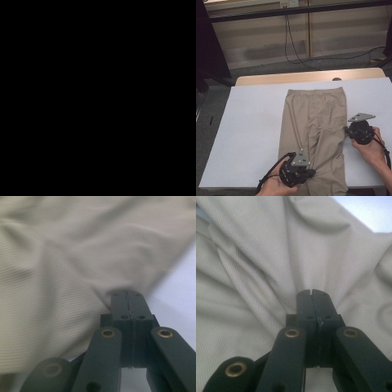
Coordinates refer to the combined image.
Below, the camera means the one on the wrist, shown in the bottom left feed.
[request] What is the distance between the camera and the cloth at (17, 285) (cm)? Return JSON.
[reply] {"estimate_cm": 11.0}
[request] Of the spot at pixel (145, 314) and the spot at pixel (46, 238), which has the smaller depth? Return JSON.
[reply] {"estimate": "spot at pixel (145, 314)"}
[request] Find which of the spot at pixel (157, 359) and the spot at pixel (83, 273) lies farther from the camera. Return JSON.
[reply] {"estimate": "spot at pixel (83, 273)"}
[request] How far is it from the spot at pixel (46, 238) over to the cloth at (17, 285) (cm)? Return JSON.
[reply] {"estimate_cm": 3.8}
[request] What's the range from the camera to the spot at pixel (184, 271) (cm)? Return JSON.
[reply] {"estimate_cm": 10.8}
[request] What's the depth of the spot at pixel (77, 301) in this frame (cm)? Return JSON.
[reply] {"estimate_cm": 10.0}
